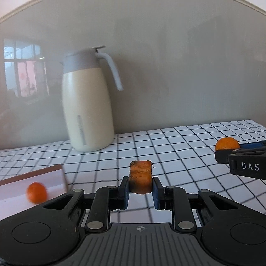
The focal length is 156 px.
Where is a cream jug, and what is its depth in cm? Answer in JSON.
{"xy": [87, 103], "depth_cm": 35.4}
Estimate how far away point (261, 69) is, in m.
0.477
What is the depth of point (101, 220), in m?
0.065
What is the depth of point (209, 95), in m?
0.507
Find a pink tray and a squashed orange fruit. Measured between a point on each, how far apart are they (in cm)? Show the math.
Pink tray: at (12, 186), depth ≈ 22.6 cm
Squashed orange fruit: at (140, 177), depth ≈ 14.1 cm
Gap in the image plane ≈ 26.9 cm
Depth gap = 22.6 - 14.1 = 8.5 cm
Straight-line distance = √(gap in the image plane² + depth gap²) = √(26.9² + 8.5²) = 28.2 cm
